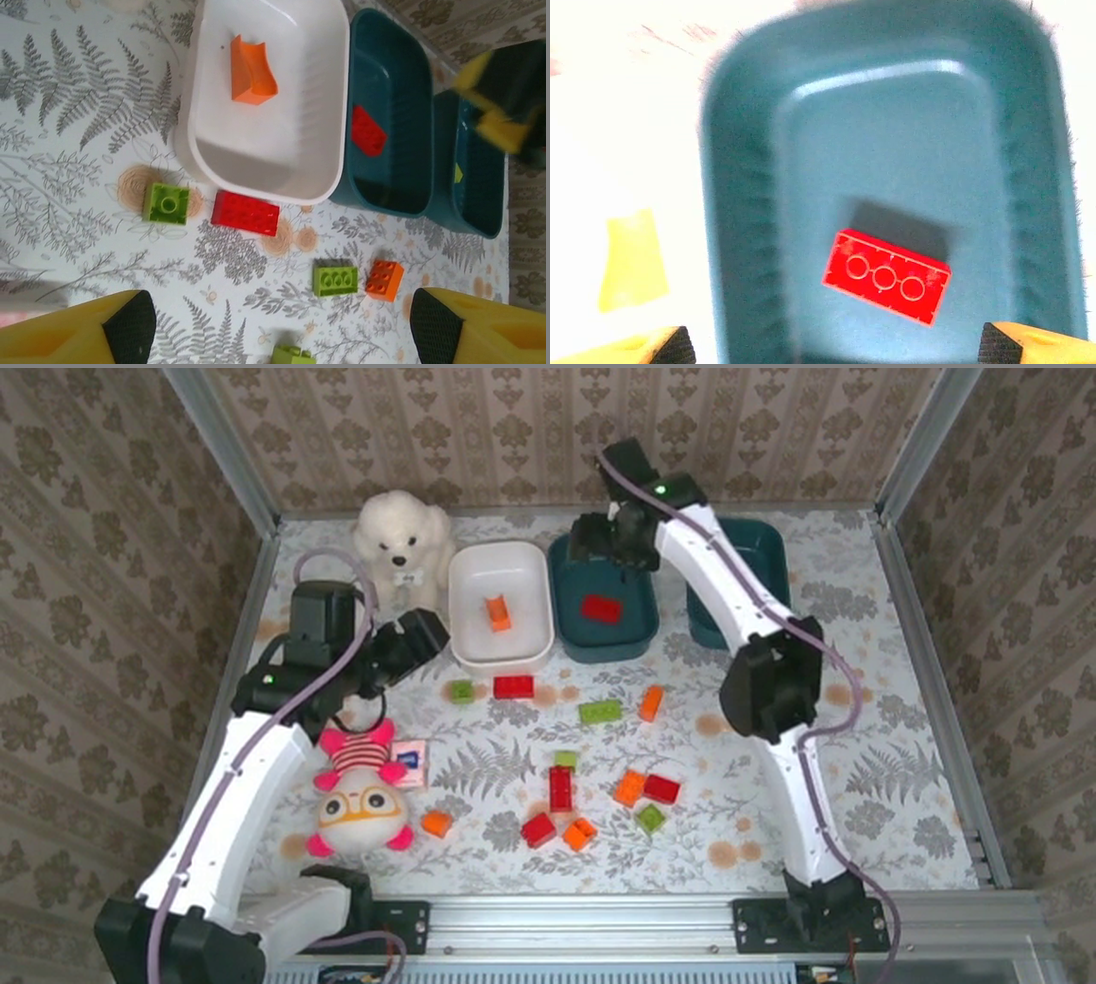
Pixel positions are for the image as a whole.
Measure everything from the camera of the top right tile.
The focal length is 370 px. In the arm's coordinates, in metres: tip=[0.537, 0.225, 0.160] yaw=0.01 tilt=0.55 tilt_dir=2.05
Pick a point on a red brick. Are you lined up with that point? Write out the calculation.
Red brick: pixel (886, 277)
Going straight down, the gripper lands at: (889, 274)
Offset right in the picture ≈ -0.002 m
Offset up in the picture ≈ -0.002 m
Picture right, in the arm's axes = (cos(yaw), sin(yaw)) = (cos(0.01), sin(0.01)) = (1.000, 0.010)
Picture up, in the arm's axes = (-sin(yaw), cos(yaw)) = (-0.010, 1.000)
Move = offset right · picture right + offset up · picture up = -0.002 · (1.000, 0.010) + (-0.002) · (-0.010, 1.000) = (-0.002, -0.002) m
Target = tip + move = (0.537, 0.225) + (-0.002, -0.002) = (0.535, 0.223) m
Distance to move = √((-0.002)² + (-0.002)²) = 0.003 m
Lined up (within 0.02 m)? 0.003 < 0.02, so yes
